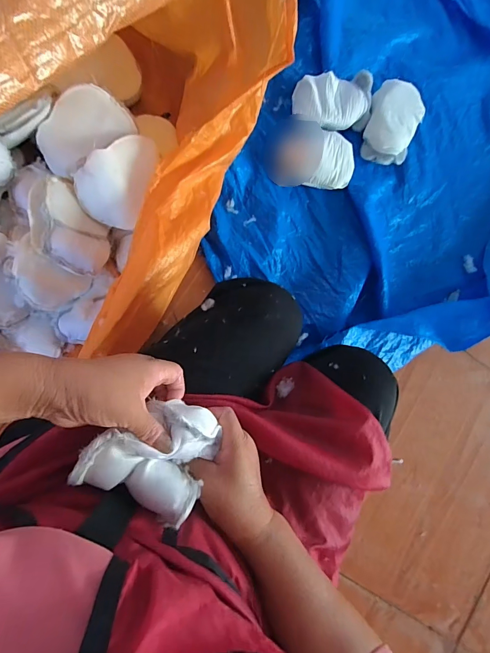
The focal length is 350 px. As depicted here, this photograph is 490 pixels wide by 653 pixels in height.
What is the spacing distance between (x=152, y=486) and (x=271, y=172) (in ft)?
2.348

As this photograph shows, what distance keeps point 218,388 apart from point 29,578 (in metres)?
0.239

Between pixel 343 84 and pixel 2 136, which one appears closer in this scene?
pixel 2 136

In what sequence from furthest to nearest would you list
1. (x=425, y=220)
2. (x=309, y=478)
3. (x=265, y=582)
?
1. (x=425, y=220)
2. (x=309, y=478)
3. (x=265, y=582)

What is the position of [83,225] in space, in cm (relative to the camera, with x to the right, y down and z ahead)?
(-29.8, -18.7, 63.8)

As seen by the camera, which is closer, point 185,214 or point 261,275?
point 185,214

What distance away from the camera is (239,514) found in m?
0.326

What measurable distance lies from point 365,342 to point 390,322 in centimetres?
6.9

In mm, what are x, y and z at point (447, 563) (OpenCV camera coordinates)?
(472, 552, 806)

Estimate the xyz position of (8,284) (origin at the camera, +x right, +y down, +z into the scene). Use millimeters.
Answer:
(-410, -73, 599)

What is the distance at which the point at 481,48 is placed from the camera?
2.823ft

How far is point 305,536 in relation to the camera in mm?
387

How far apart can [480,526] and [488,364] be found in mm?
388

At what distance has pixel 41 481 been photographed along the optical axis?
30.6 centimetres

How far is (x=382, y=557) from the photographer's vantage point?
2.563 ft

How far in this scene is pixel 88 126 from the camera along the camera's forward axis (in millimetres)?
621

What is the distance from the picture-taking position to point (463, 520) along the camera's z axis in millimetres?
823

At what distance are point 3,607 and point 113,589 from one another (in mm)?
53

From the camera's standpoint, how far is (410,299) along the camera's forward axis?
834 mm

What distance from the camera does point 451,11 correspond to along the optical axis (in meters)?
0.859

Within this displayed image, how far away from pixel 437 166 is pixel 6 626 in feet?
3.476

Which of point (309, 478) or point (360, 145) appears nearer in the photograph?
point (309, 478)

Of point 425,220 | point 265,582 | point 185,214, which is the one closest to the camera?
point 265,582
